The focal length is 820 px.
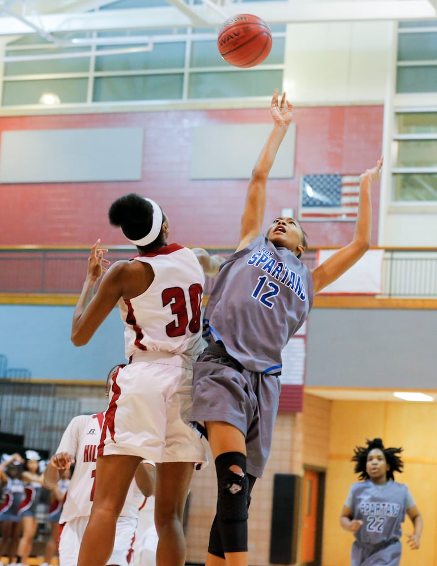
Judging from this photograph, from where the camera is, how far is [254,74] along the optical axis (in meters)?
16.7

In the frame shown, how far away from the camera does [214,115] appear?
16.7 metres

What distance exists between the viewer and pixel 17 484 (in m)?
12.2

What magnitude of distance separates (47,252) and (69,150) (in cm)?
256

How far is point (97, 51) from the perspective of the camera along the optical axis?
1750 centimetres

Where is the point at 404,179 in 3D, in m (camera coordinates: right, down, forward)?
(3.61, -2.01, 15.93)

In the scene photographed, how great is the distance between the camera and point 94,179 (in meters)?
17.0

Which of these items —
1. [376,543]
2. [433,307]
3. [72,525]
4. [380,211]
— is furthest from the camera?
[380,211]

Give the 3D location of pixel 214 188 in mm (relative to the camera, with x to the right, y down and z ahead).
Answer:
(-79, -1894, 16375)

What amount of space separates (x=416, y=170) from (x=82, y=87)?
7.28 m

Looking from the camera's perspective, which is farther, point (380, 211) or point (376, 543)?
point (380, 211)

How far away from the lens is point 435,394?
12.9 meters

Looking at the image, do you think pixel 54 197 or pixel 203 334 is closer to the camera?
pixel 203 334

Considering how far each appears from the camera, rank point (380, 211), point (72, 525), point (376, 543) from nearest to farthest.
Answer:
point (72, 525)
point (376, 543)
point (380, 211)

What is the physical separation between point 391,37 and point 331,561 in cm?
1014

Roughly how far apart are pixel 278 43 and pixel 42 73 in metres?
5.18

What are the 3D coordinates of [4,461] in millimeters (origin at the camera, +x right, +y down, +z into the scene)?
(-3220, 2679, 12336)

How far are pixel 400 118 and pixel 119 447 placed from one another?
13.9 metres

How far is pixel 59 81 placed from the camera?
1778 centimetres

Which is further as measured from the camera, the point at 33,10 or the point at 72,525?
the point at 33,10

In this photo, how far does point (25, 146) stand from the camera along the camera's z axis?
17.4 meters

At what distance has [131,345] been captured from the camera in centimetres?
360

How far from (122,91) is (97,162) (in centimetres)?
165
